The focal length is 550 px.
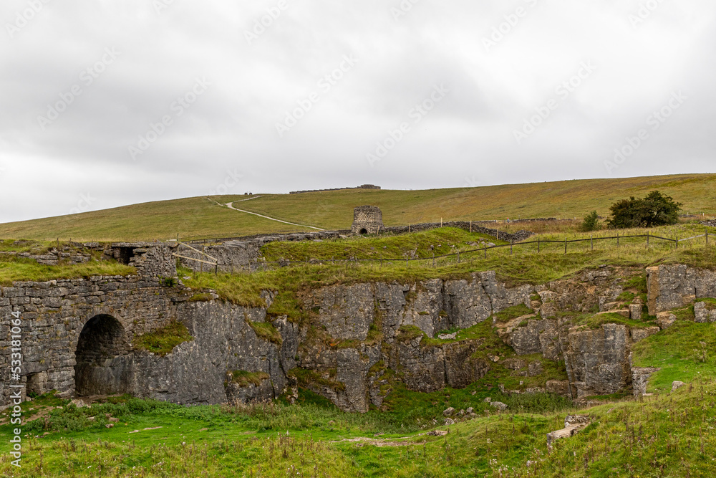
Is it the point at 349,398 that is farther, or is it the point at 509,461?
the point at 349,398

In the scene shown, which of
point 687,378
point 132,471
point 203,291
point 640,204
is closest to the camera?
point 132,471

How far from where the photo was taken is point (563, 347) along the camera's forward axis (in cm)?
2516

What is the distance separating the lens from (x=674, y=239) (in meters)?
31.4

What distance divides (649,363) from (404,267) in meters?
13.0

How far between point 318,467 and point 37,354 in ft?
32.5

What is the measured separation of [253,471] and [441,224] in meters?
35.8

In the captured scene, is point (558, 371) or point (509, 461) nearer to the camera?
point (509, 461)

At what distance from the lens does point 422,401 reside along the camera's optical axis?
25.1 metres

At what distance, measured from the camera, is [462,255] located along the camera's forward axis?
34312mm

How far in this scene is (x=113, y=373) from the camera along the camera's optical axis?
20.1 meters

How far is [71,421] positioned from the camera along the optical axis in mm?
16609

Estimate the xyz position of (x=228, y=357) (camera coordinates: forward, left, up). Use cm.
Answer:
(2308, 541, -494)

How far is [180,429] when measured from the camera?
17.2 m

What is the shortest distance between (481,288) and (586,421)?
45.7 ft

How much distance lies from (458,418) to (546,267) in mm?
10806

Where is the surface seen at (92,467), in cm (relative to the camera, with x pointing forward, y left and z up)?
(1329, 641, -550)

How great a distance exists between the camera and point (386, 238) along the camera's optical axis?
3947 cm

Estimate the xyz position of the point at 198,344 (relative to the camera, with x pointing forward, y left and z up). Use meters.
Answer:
(21.89, 6.32, -4.18)

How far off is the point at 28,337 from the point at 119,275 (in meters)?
4.00

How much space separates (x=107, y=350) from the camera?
20531 mm

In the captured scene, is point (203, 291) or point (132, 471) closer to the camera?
point (132, 471)

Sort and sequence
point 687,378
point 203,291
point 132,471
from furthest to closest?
1. point 203,291
2. point 687,378
3. point 132,471
